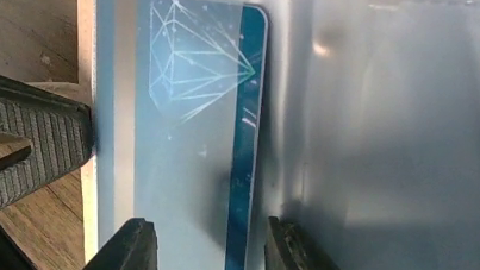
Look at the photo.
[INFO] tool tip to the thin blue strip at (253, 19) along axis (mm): 13
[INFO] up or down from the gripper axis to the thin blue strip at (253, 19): up
